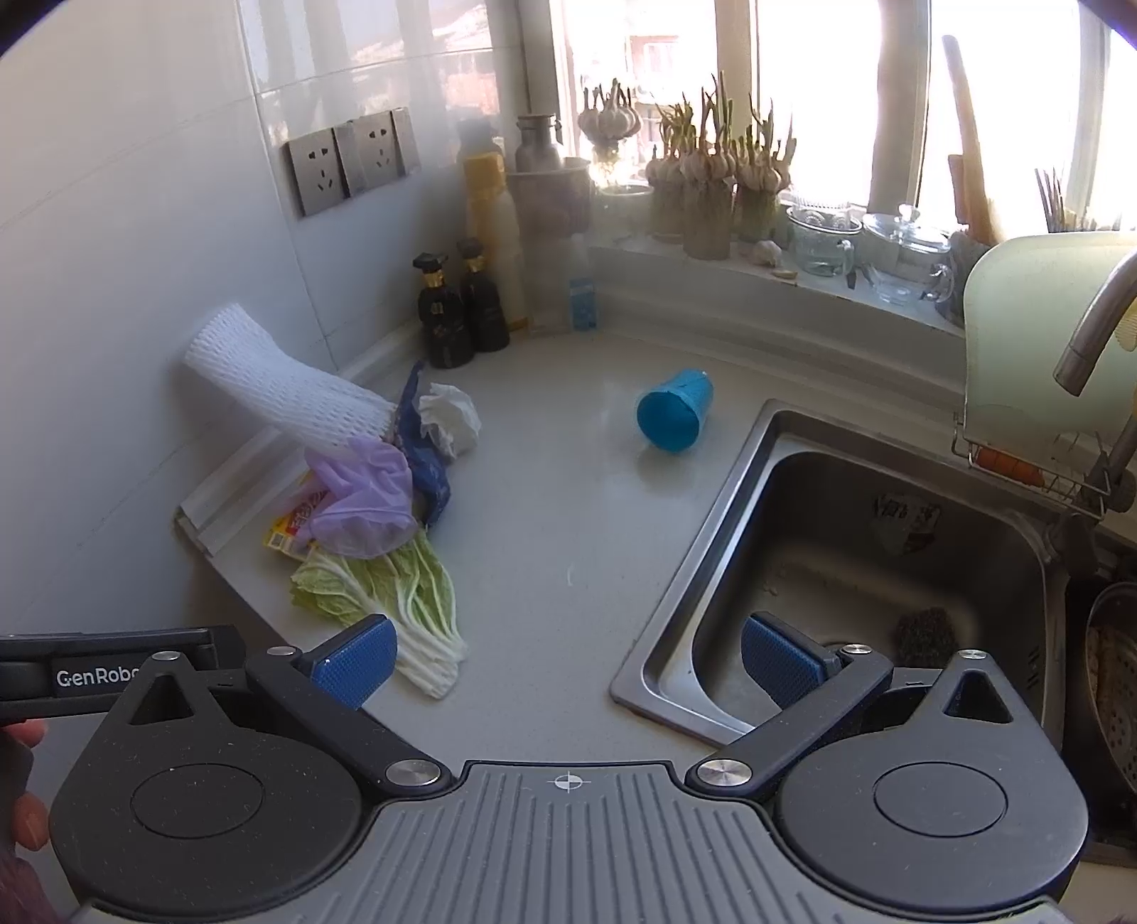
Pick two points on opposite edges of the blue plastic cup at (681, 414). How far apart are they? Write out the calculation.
Physical size ≈ 6.3 cm
Opposite edges: (661, 383), (698, 438)
Size in the image = √((698 - 661)² + (438 - 383)²) = 66 px
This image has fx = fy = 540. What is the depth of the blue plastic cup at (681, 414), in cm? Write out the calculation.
Depth = focal length × physical size / size in the image = 540 × 6.3 / 66 = 51.5 cm
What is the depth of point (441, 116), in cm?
53.0
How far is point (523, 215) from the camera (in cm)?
64.5
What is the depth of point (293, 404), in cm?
44.7
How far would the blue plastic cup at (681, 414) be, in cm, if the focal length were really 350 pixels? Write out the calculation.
Depth = focal length × physical size / size in the image = 350 × 6.3 / 66 = 33.4 cm
